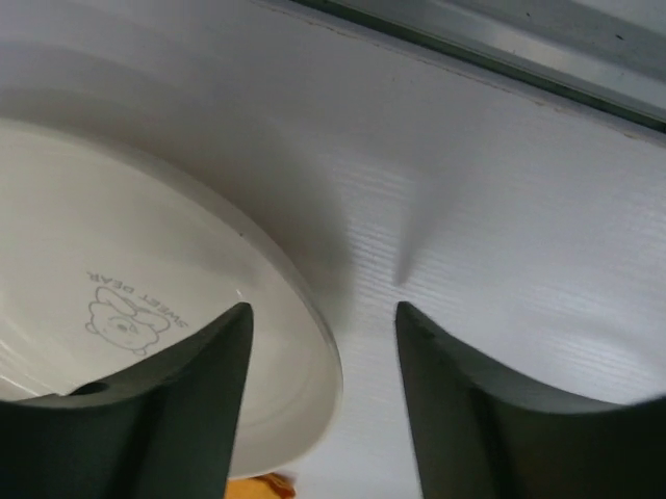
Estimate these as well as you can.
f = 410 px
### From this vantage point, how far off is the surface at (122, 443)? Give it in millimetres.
55 millimetres

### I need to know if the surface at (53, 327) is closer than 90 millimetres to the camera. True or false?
false

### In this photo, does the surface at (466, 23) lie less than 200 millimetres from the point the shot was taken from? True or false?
true

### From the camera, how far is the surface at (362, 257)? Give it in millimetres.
148 millimetres

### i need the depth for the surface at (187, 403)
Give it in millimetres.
80 millimetres

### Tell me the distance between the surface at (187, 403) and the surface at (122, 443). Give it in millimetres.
25 millimetres

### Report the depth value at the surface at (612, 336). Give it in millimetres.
159 millimetres

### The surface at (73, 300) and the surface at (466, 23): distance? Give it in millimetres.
186 millimetres

